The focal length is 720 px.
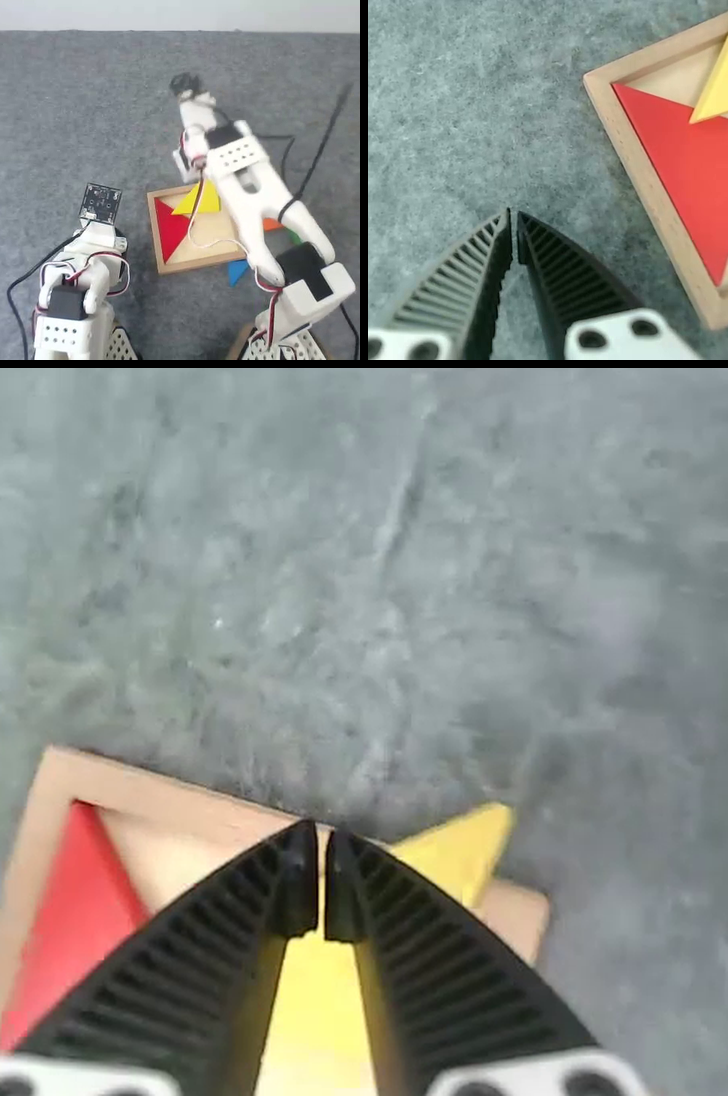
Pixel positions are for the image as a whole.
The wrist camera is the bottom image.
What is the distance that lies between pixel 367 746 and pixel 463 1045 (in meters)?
0.10

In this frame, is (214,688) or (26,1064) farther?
(214,688)

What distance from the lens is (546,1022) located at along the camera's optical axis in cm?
8.5

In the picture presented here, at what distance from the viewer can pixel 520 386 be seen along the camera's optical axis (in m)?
0.17

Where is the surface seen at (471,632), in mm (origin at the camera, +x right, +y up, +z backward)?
(26, 24, -173)

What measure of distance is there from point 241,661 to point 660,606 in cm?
10.0

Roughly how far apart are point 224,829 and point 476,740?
0.06 m

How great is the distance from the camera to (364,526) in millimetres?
171

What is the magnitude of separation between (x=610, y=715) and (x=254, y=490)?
100 millimetres

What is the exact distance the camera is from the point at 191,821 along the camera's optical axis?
172 millimetres

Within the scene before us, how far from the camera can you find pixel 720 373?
167 millimetres

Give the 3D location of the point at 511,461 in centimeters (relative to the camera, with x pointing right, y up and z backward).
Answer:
(3.4, 6.3, -16.9)

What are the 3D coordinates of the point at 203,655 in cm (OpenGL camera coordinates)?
(-3.9, 1.9, -17.4)

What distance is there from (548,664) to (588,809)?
37mm

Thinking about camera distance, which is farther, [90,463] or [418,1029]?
[90,463]

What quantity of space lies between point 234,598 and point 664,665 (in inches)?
4.08

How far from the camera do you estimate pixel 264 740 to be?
0.577 ft

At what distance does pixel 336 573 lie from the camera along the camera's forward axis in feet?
0.56

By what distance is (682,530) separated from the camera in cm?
17.1

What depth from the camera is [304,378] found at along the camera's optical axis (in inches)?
6.60

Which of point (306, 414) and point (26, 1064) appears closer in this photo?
point (26, 1064)
